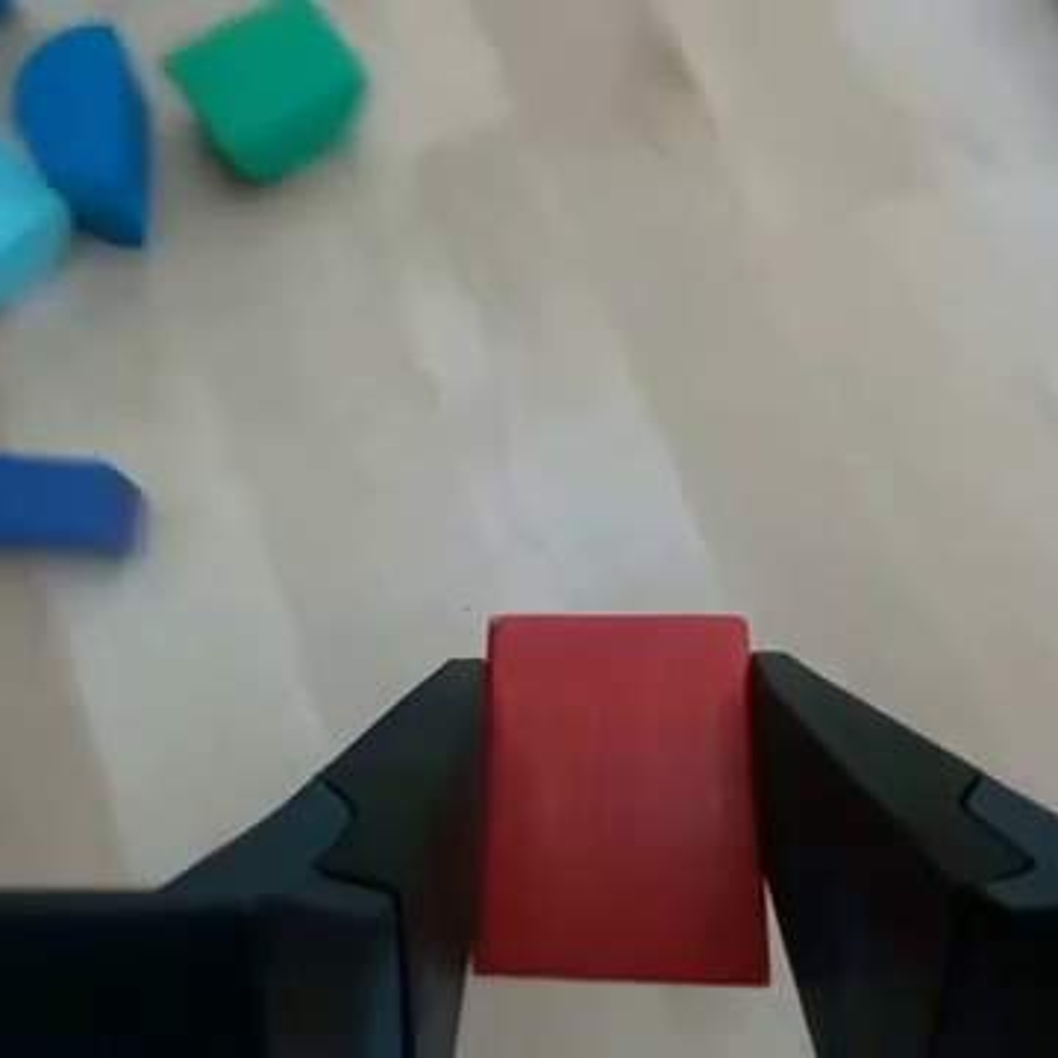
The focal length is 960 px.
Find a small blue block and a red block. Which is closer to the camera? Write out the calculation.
Small blue block: pixel (83, 121), depth ≈ 20.2 cm
Red block: pixel (624, 880), depth ≈ 9.6 cm
Depths: 9.6 < 20.2
Closer to the camera: red block
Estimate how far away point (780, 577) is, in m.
0.219
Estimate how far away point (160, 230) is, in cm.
22.7
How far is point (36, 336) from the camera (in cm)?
21.8
